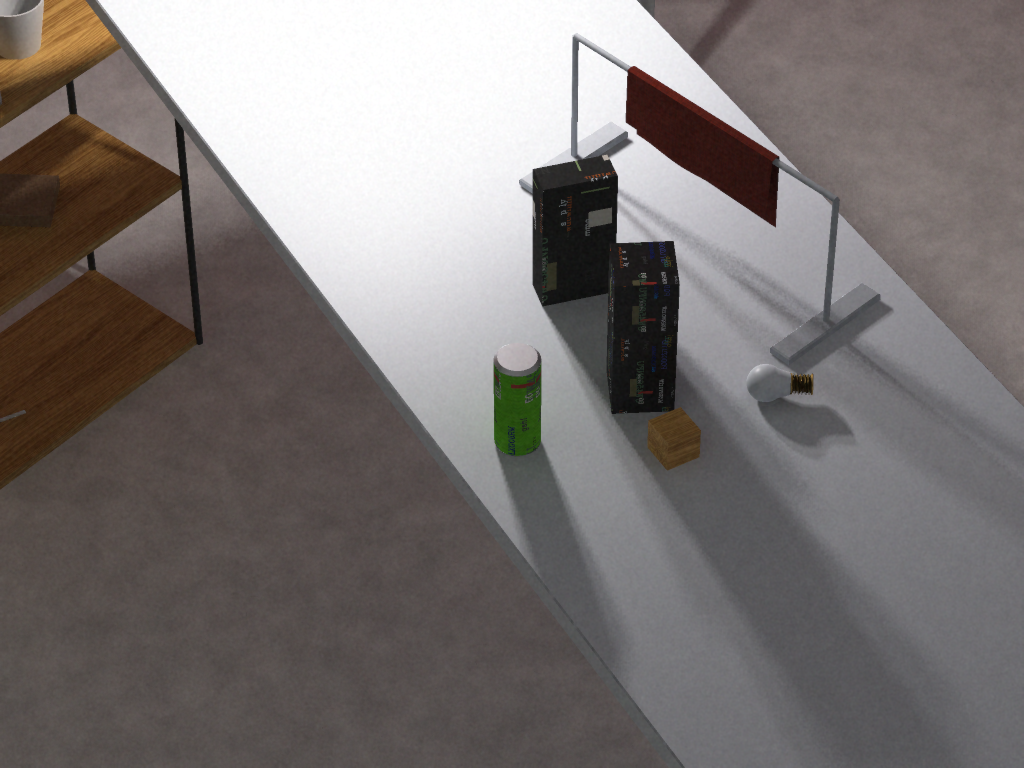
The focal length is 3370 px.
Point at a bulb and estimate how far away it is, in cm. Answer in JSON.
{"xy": [776, 383], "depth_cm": 384.0}
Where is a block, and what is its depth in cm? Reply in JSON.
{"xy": [674, 438], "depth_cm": 376.6}
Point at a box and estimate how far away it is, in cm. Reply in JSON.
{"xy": [642, 326], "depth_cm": 376.1}
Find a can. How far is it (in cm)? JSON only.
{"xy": [517, 399], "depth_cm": 373.8}
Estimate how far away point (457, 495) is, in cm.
496.1
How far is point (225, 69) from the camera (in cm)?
430.6
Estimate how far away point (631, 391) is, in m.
3.830
